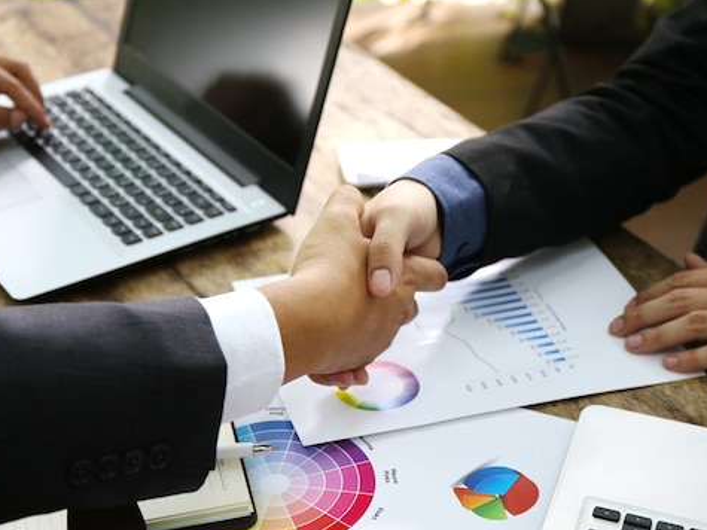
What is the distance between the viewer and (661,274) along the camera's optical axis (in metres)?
1.13

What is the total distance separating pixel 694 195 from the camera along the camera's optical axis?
2.82m

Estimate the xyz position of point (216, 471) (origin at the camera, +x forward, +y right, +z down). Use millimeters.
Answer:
(859, -108, 162)

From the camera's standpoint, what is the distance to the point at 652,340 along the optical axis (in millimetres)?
1011

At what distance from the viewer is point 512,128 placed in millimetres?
1181

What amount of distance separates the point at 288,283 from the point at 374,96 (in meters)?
0.58

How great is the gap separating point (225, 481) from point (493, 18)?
293 cm

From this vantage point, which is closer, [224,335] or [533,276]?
[224,335]

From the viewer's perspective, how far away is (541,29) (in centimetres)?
346

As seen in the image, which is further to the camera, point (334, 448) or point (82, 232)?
point (82, 232)

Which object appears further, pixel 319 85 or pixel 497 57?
pixel 497 57

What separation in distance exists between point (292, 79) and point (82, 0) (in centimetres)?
64

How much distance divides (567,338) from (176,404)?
1.33ft

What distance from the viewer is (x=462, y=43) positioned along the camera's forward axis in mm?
3412

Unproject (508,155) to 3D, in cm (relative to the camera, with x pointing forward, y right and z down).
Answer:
(114, 16, -11)

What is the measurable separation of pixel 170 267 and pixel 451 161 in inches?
12.2

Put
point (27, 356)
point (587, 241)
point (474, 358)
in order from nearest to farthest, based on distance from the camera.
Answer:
1. point (27, 356)
2. point (474, 358)
3. point (587, 241)

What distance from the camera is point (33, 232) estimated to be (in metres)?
1.14

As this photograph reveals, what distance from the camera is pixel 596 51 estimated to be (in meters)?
3.47

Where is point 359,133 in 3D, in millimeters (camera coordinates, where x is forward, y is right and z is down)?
(1368, 8, -165)

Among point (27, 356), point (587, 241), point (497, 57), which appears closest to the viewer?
point (27, 356)

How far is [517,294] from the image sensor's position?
1104mm

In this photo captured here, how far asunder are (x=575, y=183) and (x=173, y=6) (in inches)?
21.4
